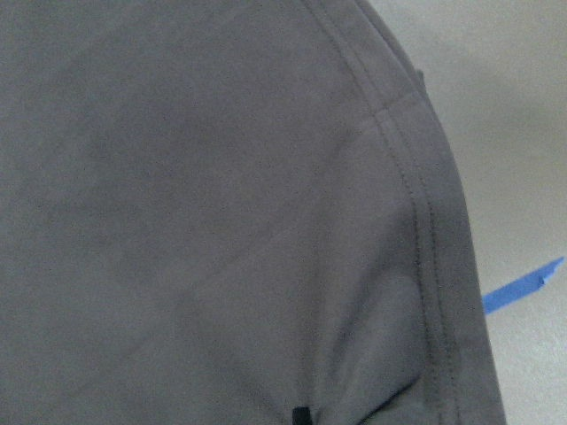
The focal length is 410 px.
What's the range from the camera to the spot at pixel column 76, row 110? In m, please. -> ~0.252 metres
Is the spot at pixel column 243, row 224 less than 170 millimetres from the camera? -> No
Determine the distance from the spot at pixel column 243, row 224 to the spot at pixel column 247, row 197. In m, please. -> ~0.015 metres
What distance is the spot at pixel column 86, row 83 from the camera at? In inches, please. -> ~9.9 inches
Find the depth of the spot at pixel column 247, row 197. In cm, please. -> ~22.2 centimetres
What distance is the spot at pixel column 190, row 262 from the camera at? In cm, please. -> ~22.7 centimetres
